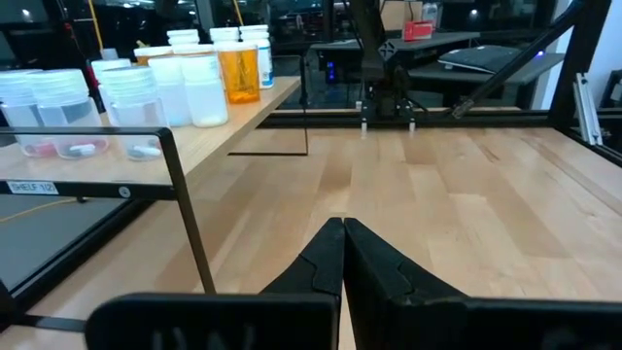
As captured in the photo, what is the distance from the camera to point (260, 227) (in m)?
0.396

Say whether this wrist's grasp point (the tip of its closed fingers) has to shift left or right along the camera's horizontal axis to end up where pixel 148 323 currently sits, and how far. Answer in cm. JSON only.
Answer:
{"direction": "left", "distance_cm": 2.9}

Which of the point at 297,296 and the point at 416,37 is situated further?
the point at 416,37

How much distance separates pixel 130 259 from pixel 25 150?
160 millimetres

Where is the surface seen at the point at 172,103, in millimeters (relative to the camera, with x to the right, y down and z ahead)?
(-132, -70, 292)

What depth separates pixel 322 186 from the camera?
19.17 inches

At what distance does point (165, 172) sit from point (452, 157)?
1.606 ft

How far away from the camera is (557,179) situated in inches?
18.25

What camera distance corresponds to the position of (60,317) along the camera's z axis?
0.283 m

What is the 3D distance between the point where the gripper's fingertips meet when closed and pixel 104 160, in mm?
204

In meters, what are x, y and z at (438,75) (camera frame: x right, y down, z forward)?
(0.365, -0.301, 0.914)

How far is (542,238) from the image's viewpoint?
13.65 inches

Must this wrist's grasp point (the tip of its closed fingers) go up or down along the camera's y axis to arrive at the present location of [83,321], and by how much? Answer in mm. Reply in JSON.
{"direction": "down", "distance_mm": 109}

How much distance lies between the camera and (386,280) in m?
0.063

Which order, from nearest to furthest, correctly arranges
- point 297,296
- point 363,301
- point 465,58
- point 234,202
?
point 297,296
point 363,301
point 234,202
point 465,58

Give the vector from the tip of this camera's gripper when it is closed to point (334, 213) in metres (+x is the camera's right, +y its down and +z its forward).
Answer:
(0.018, 0.027, 0.308)

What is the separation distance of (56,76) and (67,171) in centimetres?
6.7

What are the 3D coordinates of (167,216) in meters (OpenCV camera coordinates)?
(-0.200, 0.052, 0.429)

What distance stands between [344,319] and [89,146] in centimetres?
24.6

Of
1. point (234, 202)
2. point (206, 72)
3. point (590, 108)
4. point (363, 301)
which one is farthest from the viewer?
point (590, 108)

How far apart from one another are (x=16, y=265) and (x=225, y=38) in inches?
14.11

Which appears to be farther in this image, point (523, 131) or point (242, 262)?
point (523, 131)

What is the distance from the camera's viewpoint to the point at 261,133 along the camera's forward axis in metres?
0.731

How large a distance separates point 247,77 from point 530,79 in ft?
2.680

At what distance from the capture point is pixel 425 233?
36.8 cm

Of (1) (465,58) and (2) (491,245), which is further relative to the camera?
(1) (465,58)

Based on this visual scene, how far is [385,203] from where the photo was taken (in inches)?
16.93
